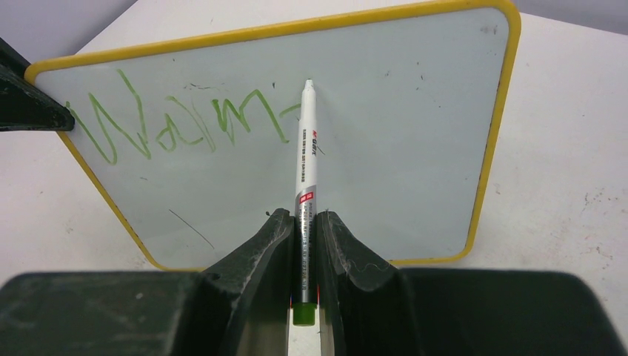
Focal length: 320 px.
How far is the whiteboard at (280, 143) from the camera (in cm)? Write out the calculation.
Real size ≈ 29.7 cm
Opposite edges: (77, 159), (498, 126)
Apparent size = sqrt((498 - 77)^2 + (159 - 126)^2) = 422 px
Distance from the camera = focal length * real size / apparent size = 320 * 29.7 / 422 = 22.5 cm
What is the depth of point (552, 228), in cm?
30.0
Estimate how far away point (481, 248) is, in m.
0.30
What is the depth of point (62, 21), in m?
0.54
